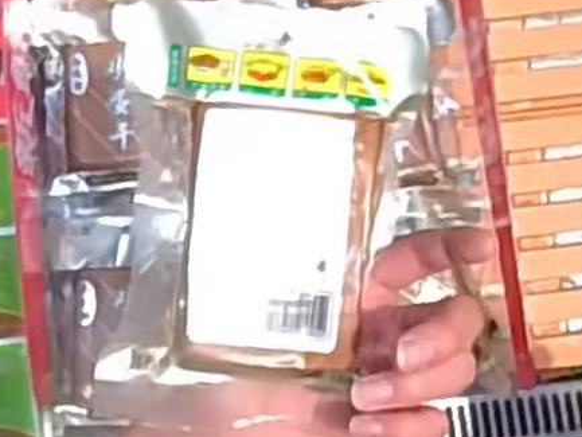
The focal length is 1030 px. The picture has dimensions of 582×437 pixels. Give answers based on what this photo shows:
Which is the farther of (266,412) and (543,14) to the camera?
(543,14)

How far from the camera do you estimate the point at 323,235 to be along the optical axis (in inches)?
16.16

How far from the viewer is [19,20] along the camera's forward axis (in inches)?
31.15

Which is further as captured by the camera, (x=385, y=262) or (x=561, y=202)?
(x=561, y=202)

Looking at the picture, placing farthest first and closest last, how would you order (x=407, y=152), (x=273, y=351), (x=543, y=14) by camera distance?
1. (x=543, y=14)
2. (x=407, y=152)
3. (x=273, y=351)

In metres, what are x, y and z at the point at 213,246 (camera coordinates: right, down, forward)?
(-0.031, 0.011, 0.408)

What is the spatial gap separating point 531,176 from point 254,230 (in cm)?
51.8

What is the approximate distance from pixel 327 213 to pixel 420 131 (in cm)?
41.1

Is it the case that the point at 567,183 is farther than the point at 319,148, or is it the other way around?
the point at 567,183

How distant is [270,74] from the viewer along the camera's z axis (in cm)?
41.5

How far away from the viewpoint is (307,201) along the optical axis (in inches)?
16.19

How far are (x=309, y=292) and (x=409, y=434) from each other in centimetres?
6.9

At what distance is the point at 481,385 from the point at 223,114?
44.9 cm

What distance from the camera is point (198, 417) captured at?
0.437 meters

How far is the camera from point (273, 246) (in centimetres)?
41.0

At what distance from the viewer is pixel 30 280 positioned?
0.733 m

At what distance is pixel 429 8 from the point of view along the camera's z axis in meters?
0.818

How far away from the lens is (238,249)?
409 millimetres

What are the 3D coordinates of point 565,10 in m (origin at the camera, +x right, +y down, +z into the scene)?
(0.236, -0.179, 0.899)

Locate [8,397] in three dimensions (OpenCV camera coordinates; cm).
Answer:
(-19.9, 12.6, 72.1)

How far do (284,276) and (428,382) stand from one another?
0.069 m

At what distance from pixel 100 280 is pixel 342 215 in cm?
38.5

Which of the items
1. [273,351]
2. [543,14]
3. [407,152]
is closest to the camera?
[273,351]
